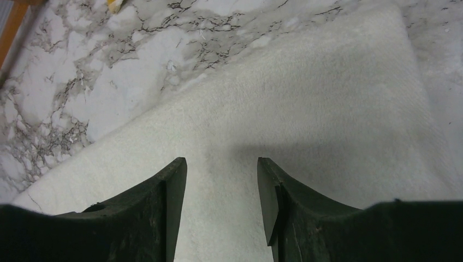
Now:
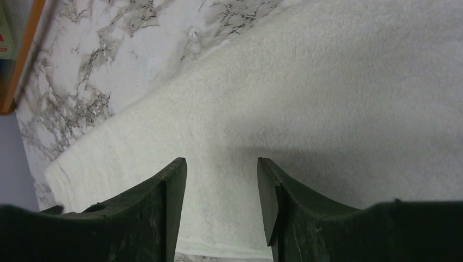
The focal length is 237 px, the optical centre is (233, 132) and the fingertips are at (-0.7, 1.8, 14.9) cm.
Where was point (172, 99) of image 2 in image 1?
[155, 127]
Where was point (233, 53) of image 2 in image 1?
[211, 86]
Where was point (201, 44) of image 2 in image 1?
[180, 77]
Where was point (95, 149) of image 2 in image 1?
[72, 178]
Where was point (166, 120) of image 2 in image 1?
[149, 147]
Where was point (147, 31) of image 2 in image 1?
[126, 63]
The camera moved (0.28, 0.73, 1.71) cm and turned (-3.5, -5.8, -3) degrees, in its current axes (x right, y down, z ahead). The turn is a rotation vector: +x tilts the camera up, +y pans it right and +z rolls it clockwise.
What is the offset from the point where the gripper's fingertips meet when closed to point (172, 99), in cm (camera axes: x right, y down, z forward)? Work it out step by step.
In image 1: (155, 127)
Lens distortion: small
Without the rotation = (155, 127) rotated by (3.5, 5.8, 3) degrees = (181, 109)
Shift in y = 109 - 99 = 10 px
Pixels from centre = 109 - 132 = -23 px
Depth = (focal length * move down - pixels from centre * move ahead) / shift = (237 * 0.73 - (-23) * 1.71) / 10 = (173.01 - (-39.33)) / 10 = 212.34 / 10 = 21.2 cm
Right of the camera = (x - centre x) * depth / focal length = (172 - 233) * 21.2 / 237 = -5.5 cm
Down from the camera = (y - centre y) * depth / focal length = (99 - 132) * 21.2 / 237 = -3.0 cm
Offset = (right, down, depth) - fingertips = (-5.5, -3.0, 21.2) - (-0.7, 1.8, 14.9) = (-4.8, -4.8, 6.3) cm
Is that point where the fingertips would close? no
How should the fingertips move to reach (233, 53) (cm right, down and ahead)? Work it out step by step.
In image 1: (211, 86)
Lens distortion: small
Without the rotation = (211, 86) rotated by (3.5, 5.8, 3) degrees = (238, 71)
Shift in y = 71 - 53 = 18 px
Pixels from centre = 71 - 132 = -61 px
Depth = (focal length * move down - pixels from centre * move ahead) / shift = (237 * 0.73 - (-61) * 1.71) / 18 = (173.01 - (-104.31)) / 18 = 277.32 / 18 = 15.4 cm
Right of the camera = (x - centre x) * depth / focal length = (233 - 233) * 15.4 / 237 = 0.0 cm
Down from the camera = (y - centre y) * depth / focal length = (53 - 132) * 15.4 / 237 = -5.1 cm
Offset = (right, down, depth) - fingertips = (0.0, -5.1, 15.4) - (-0.7, 1.8, 14.9) = (0.7, -6.9, 0.5) cm
Is that point where the fingertips would close? no
